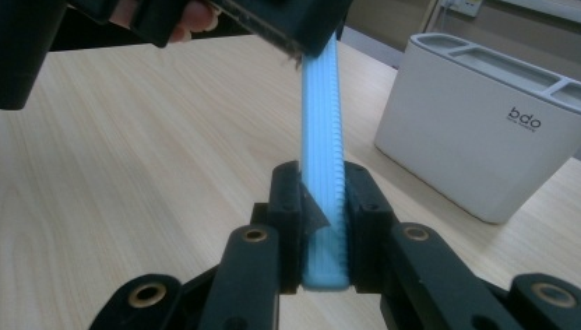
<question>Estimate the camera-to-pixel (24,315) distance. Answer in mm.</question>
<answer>around 155 mm</answer>
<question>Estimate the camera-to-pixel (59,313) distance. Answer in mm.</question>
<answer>around 158 mm</answer>
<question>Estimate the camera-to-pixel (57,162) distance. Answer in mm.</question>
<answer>around 239 mm</answer>
